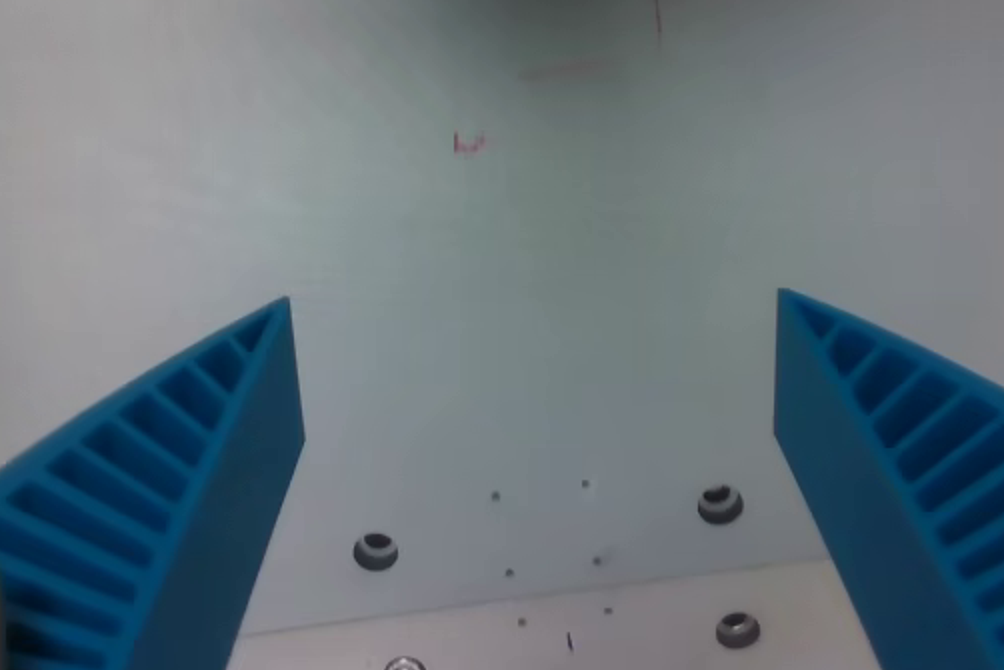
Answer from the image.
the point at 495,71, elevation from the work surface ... 0.0 cm.
